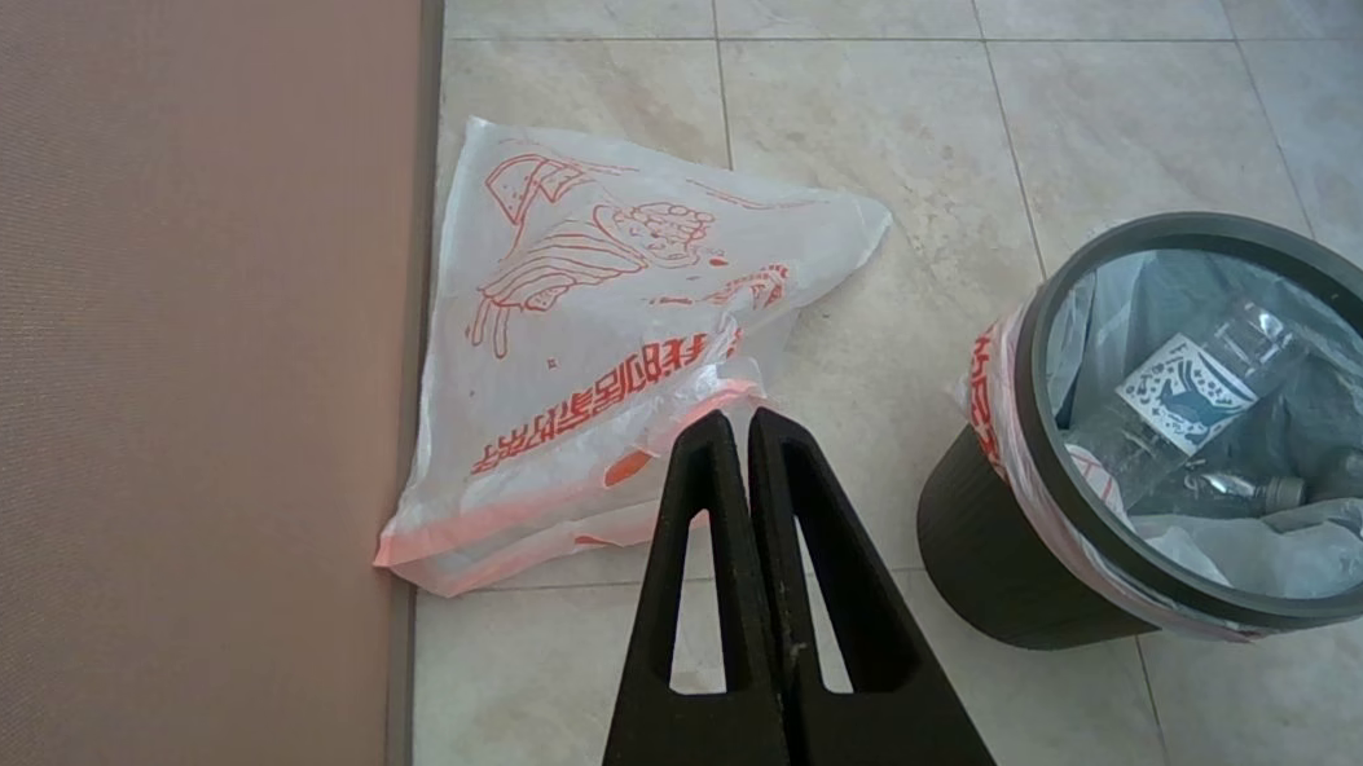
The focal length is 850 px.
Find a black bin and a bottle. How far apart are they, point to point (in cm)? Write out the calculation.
Black bin: at (1007, 584), depth: about 60.2 cm
Bottle: at (1219, 364), depth: about 55.9 cm
Difference across the image: about 19.5 cm
Depth difference = 60.2 - 55.9 = 4.3 cm
Total distance = sqrt(difference across the image^2 + depth difference^2) = sqrt(19.5^2 + 4.3^2) = 20.0 cm
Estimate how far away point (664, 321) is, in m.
0.54
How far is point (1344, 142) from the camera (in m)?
0.97
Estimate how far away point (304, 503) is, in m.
0.45
